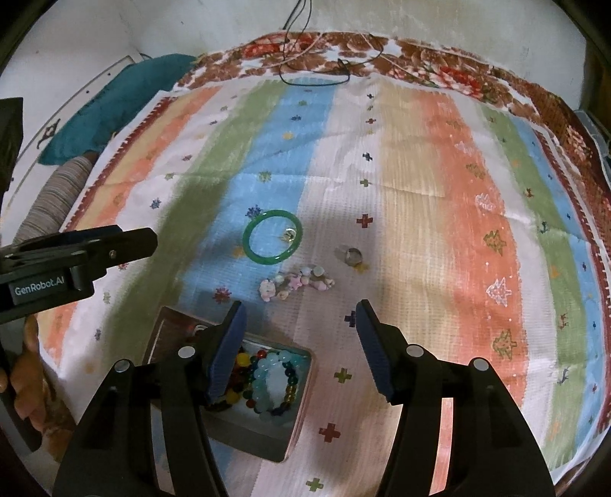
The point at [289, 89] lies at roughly 466 mm from the camera.
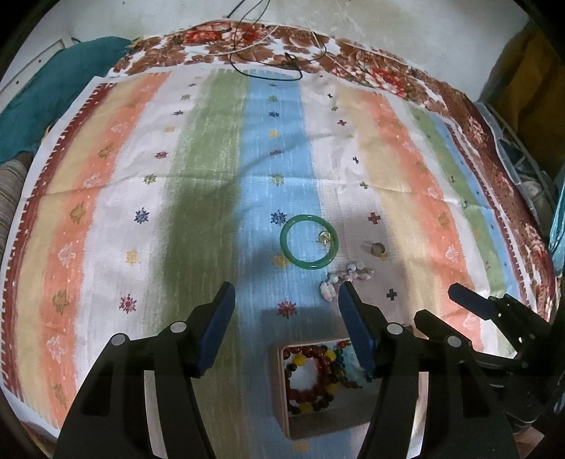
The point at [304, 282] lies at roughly 249 mm from the camera.
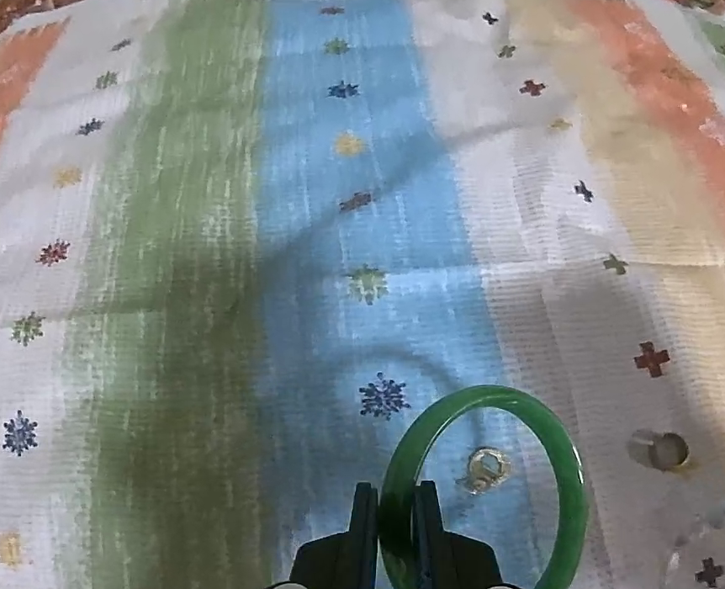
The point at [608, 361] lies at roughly 238 mm from the camera.
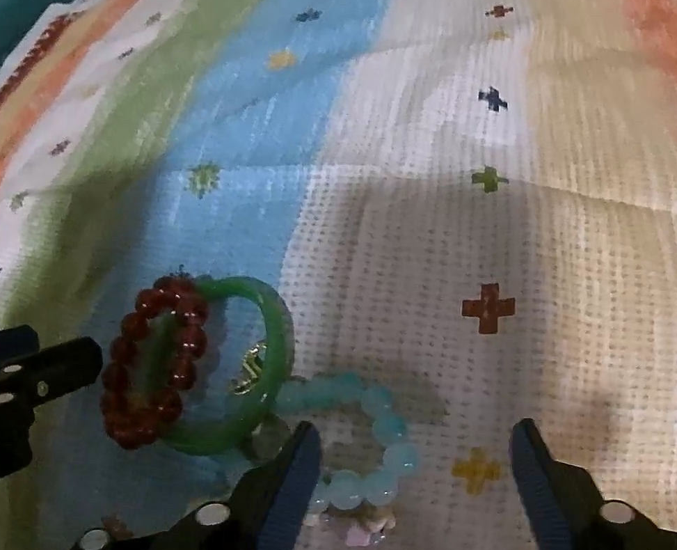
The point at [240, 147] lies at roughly 219 mm from the camera.
